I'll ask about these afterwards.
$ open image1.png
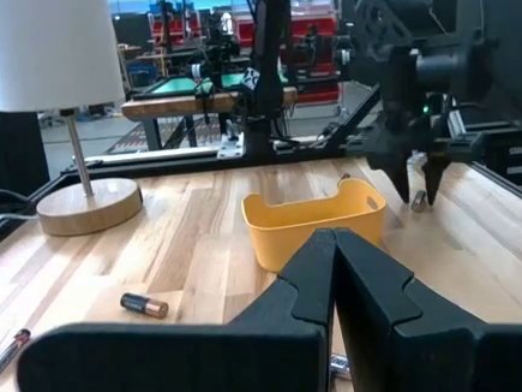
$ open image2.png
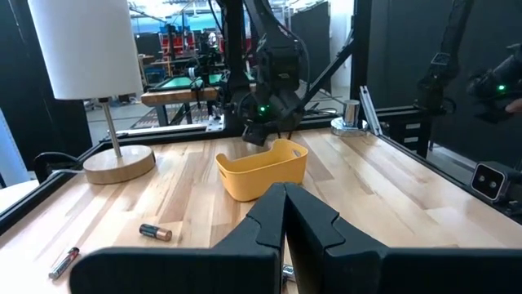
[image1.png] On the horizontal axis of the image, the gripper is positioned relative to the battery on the right.
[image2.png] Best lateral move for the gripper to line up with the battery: left.
